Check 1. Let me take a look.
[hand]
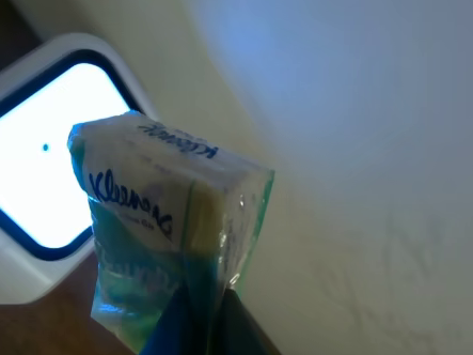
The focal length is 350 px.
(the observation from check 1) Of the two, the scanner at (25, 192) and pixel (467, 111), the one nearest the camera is the scanner at (25, 192).
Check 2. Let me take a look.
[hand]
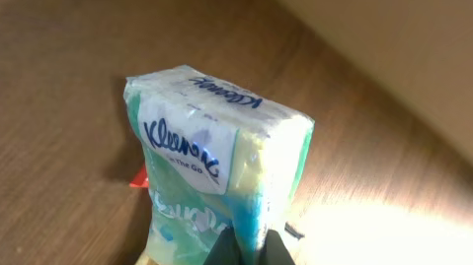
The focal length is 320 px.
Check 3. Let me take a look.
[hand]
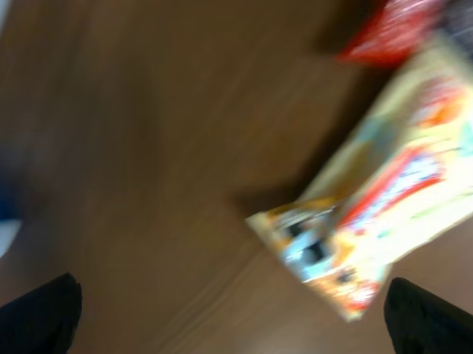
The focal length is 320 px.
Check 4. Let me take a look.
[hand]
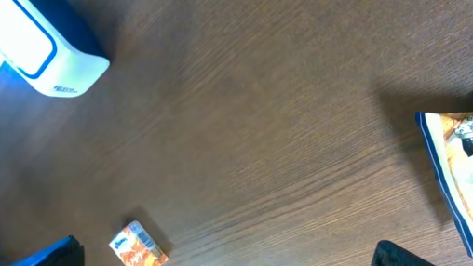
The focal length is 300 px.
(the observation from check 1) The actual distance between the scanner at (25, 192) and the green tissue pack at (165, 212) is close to 99 mm.
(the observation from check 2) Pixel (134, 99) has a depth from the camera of 95 mm.
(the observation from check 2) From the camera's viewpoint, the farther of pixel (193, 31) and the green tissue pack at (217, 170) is pixel (193, 31).
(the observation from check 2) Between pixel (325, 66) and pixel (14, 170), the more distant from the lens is pixel (325, 66).
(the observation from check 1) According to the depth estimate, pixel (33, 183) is 145 mm from the camera.
